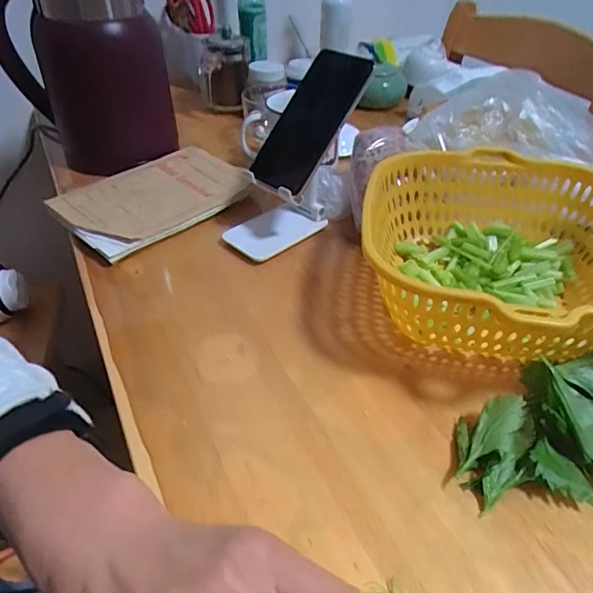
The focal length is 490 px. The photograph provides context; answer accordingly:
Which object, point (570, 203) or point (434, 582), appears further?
point (570, 203)

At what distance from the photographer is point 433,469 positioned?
0.328 m

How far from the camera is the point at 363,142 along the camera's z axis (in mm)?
550

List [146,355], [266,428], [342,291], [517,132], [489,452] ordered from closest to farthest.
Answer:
[489,452], [266,428], [146,355], [342,291], [517,132]

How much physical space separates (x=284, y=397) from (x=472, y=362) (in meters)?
0.157

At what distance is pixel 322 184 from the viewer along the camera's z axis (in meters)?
0.575

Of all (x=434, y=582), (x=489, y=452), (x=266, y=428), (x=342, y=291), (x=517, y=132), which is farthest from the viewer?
(x=517, y=132)

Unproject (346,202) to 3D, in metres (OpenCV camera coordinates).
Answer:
(0.057, -0.107, 0.559)

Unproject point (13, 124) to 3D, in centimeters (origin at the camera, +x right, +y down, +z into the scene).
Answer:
(-45.3, -27.5, 78.4)

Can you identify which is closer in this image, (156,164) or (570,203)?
(570,203)

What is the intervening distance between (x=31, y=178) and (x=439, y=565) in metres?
0.910

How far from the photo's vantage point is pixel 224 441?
1.136ft

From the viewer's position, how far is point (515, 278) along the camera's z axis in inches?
17.88

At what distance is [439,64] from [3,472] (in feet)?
3.130

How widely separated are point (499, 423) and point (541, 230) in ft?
0.856

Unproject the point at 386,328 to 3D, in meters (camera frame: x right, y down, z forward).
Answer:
(0.080, 0.028, 0.435)

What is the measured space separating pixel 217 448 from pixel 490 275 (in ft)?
0.965

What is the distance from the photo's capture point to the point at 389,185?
0.497 meters

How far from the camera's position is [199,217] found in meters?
0.560

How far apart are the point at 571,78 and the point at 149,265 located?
744 mm

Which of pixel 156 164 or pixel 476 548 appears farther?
pixel 156 164

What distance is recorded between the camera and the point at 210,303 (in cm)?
46.4

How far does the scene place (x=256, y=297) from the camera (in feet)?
1.528
